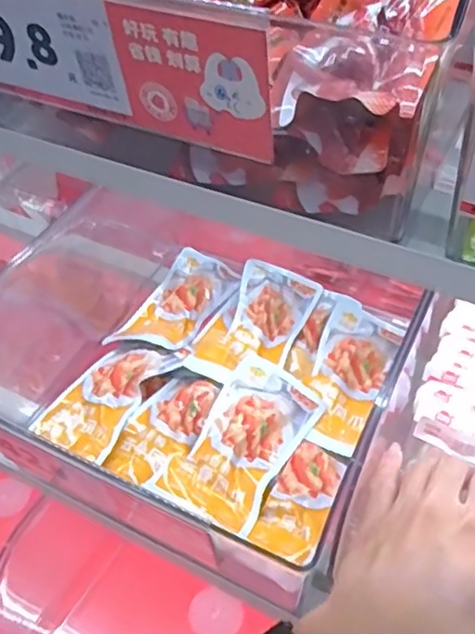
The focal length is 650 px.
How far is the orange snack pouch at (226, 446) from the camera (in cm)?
44.5
